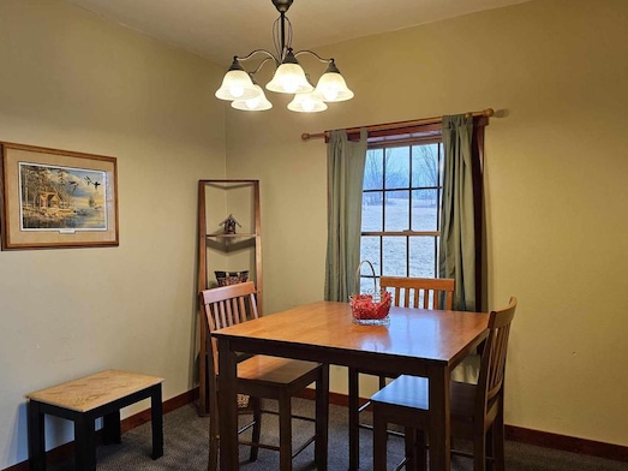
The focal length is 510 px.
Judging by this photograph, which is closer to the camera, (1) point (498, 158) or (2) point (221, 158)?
(1) point (498, 158)

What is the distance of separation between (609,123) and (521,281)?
38.6 inches

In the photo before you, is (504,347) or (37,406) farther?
(37,406)

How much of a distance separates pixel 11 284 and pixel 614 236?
3.21 m

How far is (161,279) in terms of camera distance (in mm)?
3516

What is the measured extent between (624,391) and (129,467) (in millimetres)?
2727

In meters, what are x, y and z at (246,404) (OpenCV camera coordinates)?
(-0.47, 1.17, 3.47)

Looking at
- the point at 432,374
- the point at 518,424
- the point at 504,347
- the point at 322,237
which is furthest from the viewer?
the point at 322,237

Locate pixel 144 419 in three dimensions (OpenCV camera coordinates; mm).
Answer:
(-1126, 1226, 3316)

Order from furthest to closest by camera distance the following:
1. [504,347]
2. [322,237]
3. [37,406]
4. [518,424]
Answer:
[322,237], [518,424], [37,406], [504,347]

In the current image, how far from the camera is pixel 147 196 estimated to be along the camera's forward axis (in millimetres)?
3402

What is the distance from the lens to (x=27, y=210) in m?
2.66

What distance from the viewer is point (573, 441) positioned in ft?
9.56

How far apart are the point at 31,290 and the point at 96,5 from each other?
5.45 ft

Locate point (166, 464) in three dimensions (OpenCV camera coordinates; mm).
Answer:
(-810, 1255, 2730)

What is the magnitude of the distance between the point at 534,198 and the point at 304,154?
5.23 feet

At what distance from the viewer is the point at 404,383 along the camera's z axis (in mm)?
2316

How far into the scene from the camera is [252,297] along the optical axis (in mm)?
2791

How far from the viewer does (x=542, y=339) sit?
9.81ft

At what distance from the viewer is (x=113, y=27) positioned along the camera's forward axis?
3.17 metres

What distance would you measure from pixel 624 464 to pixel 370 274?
70.7 inches

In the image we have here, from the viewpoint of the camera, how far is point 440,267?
320 cm

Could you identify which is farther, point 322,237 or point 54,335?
point 322,237
